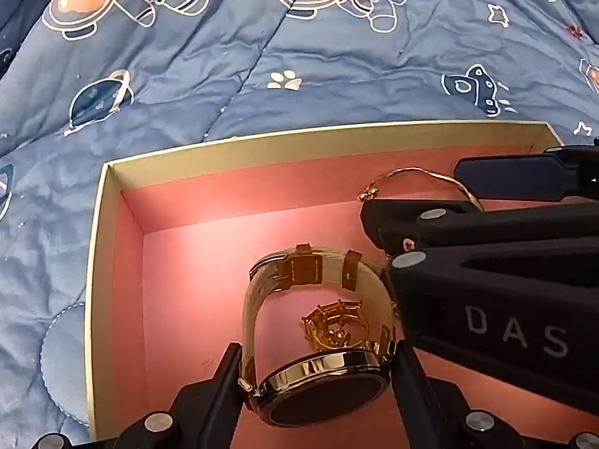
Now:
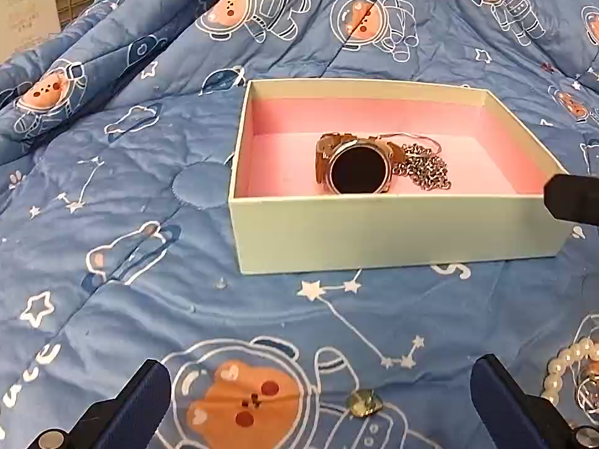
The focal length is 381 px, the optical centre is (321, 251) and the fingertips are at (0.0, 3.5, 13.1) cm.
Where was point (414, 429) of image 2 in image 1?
out of view
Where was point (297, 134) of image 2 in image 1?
[215, 227]
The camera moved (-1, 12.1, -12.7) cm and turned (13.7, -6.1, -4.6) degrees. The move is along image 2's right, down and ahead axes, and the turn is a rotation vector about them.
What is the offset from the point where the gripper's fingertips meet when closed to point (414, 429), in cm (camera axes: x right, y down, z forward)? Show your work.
In image 1: out of view, so can't triangulate
Depth ~ 14.0 cm
Right of the camera ~ 3.8 cm
Down from the camera ~ 7.3 cm
Offset = (right, down, depth) - fingertips = (3.8, 7.3, 14.0) - (0.0, 3.5, 13.1) = (3.8, 3.8, 0.9) cm
Between the fingers? no
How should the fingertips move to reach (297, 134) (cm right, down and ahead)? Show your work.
In image 1: (215, 227)
Lens distortion: small
Without the rotation = (215, 227) rotated by (-13.7, 6.1, 4.6) degrees = (255, 312)
Shift in y = 312 - 134 = 178 px
Pixels from centre = 312 - 251 = 61 px
Depth = (focal length * move down - pixels from centre * move ahead) / shift = (381 * 12.1 - 61 * (-12.7)) / 178 = (4610.1 - (-774.7)) / 178 = 5384.8 / 178 = 30.3 cm
Right of the camera ~ -1.9 cm
Down from the camera ~ -9.6 cm
Offset = (right, down, depth) - fingertips = (-1.9, -9.6, 30.3) - (0.0, 3.5, 13.1) = (-1.9, -13.1, 17.2) cm
Between the fingers? no
